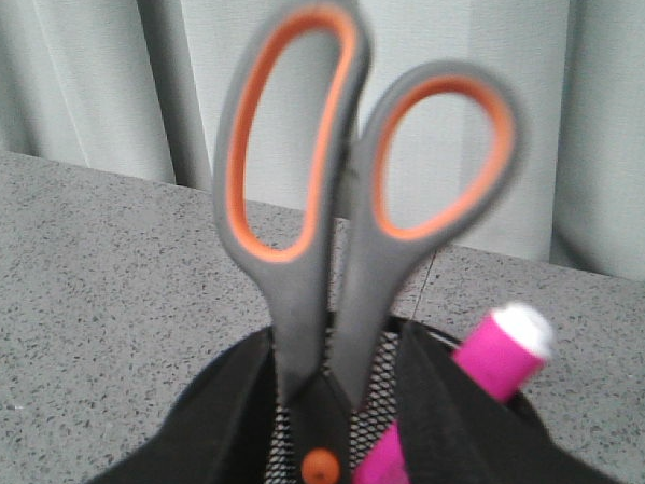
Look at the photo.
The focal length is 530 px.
Q: Which would a vertical shutter slit moving right-to-left across the frame expose last, the scissors seen at (318,398) or the pen seen at (507,349)? Format: JSON
A: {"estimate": "the scissors"}
Q: Would a gripper entering from the right border of the photo reach the pen seen at (507,349) sooner than one entering from the left border? Format: JSON
A: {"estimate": "yes"}
